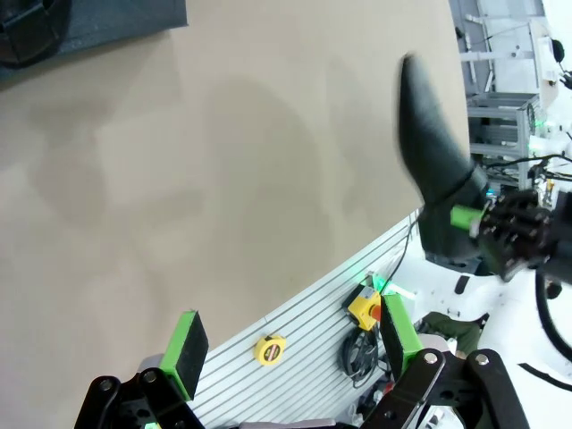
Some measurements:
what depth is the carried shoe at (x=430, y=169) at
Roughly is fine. 34 centimetres
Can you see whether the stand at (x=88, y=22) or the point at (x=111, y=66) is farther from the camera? The point at (x=111, y=66)
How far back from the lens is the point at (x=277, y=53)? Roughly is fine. 36 centimetres
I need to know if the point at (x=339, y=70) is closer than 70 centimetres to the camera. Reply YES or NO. YES
